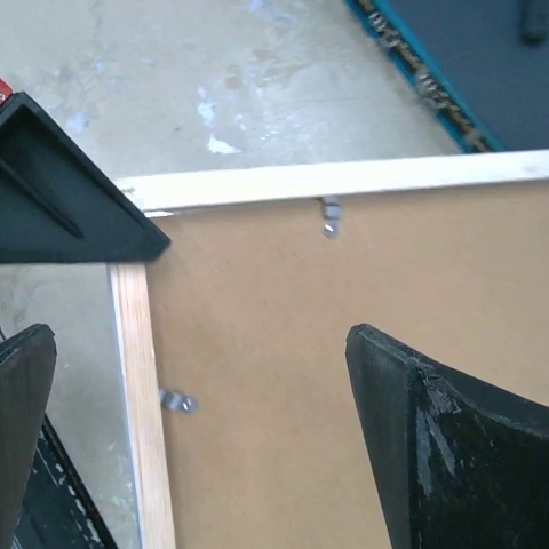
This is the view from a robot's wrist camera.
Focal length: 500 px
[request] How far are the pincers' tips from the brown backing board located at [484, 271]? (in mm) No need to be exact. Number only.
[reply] 193
